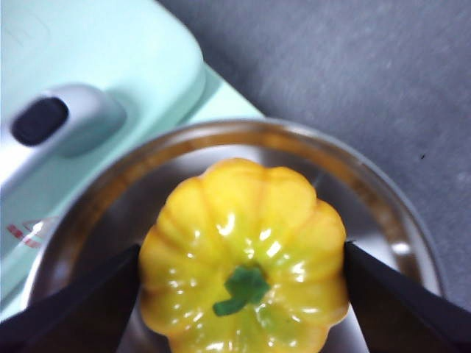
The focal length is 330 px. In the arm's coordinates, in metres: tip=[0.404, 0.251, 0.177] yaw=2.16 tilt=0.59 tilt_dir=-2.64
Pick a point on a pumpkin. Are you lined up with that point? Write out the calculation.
Pumpkin: at (247, 284)
Going straight down, the gripper lands at: (244, 255)
Gap right in the picture ≈ 0.000 m
Gap up in the picture ≈ -0.009 m
Picture right, in the arm's axes = (cos(yaw), sin(yaw)) = (cos(2.16), sin(2.16)) = (-0.556, 0.831)
Picture up, in the arm's axes = (-sin(yaw), cos(yaw)) = (-0.831, -0.556)
Move = gap right · picture right + gap up · picture up = 0.000 · (-0.556, 0.831) + (-0.009) · (-0.831, -0.556) = (0.007, 0.005) m
Goal = tip + move = (0.404, 0.251) + (0.007, 0.005) = (0.411, 0.256) m
Length of the move = √(0.007² + 0.005²) = 0.009 m
Lined up (within 0.02 m)? 0.009 < 0.02, so yes
